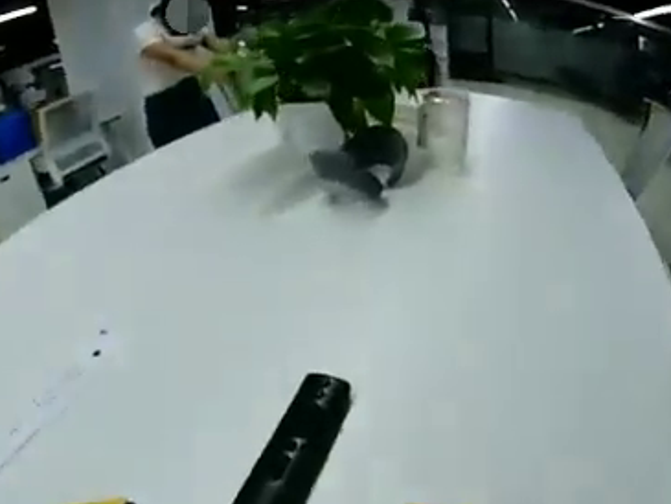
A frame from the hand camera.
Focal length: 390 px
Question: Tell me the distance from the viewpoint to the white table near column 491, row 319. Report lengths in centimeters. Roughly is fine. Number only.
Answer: 34

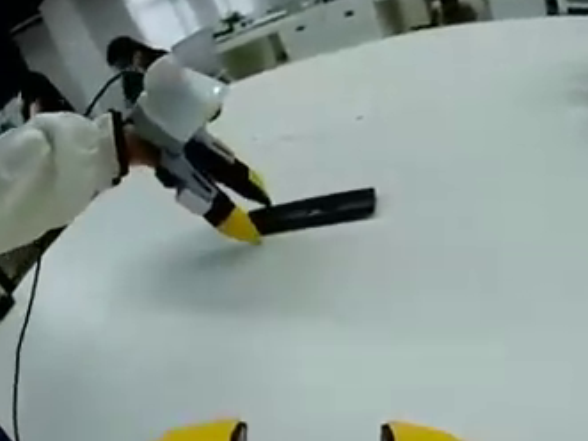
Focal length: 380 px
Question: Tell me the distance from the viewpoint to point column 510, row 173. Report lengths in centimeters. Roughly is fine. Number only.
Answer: 32

